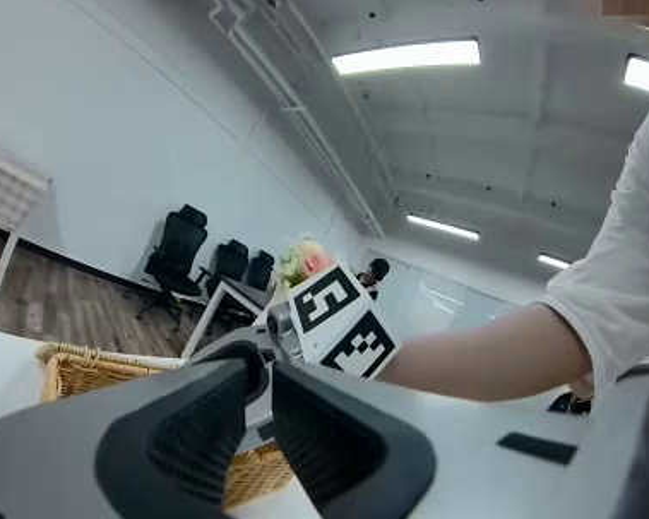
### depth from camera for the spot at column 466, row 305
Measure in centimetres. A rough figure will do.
The spot at column 466, row 305 sits about 493 cm away.

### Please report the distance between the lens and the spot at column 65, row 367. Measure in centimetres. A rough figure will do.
Around 15 cm.

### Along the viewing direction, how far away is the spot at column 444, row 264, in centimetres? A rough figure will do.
Depth: 536 cm.

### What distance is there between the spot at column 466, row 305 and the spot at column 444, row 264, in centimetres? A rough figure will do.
About 93 cm.

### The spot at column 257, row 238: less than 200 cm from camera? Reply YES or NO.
NO

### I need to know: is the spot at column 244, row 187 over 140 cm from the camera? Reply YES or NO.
YES

